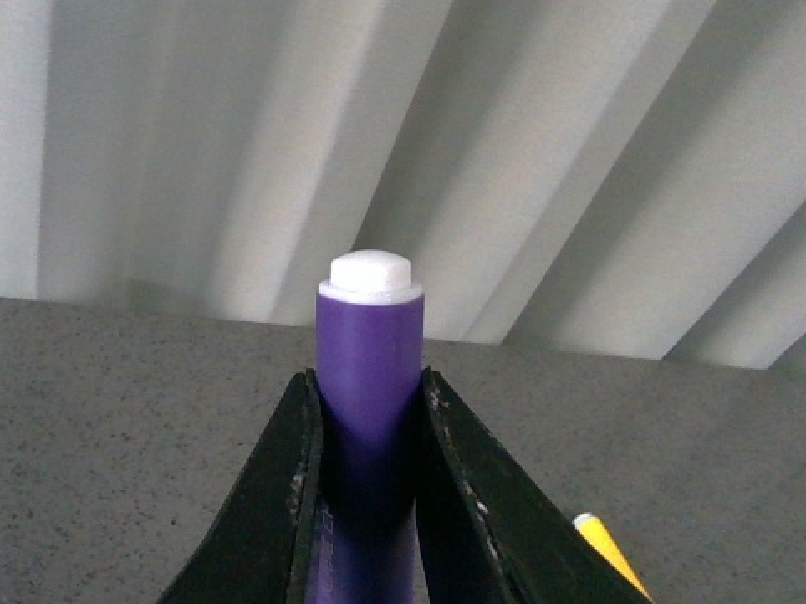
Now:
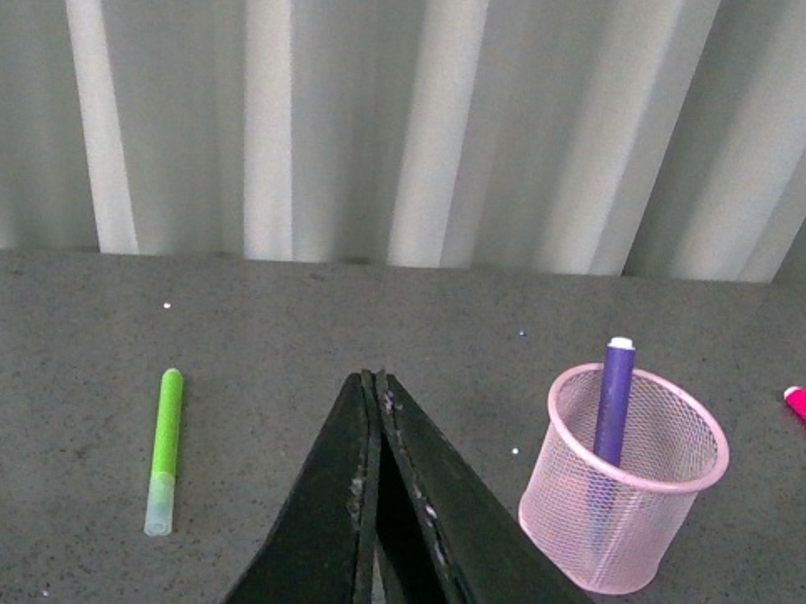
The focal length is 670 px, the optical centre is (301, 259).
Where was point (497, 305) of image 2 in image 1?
[111, 377]
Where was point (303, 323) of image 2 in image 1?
out of view
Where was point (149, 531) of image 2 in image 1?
out of view
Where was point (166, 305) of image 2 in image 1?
out of view
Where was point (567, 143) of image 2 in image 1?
[245, 133]
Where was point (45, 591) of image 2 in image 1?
out of view
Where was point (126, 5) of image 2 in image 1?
out of view
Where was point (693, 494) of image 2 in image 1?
out of view
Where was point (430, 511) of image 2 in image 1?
on the gripper
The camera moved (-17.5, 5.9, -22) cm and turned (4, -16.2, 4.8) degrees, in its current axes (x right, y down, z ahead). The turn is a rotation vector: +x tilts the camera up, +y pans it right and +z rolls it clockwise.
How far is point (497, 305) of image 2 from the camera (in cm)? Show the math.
Same point in image 1: (111, 377)
Lens distortion: small
Corrected for the turn = (111, 377) rotated by (-4, 16.2, -4.8) degrees = (316, 428)
Shift in x = 316 - 497 = -181 px
Pixels from centre = 316 - 301 = 15 px
Depth = (focal length × move right - pixels from centre × move ahead) / shift = (670 × (-17.5) - 15 × (-22)) / (-181) = (-11725 - (-330)) / (-181) = -11395 / (-181) = 63.0 cm
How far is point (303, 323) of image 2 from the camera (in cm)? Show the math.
Same point in image 1: out of view, so can't triangulate
Estimated depth ≈ 58.2 cm
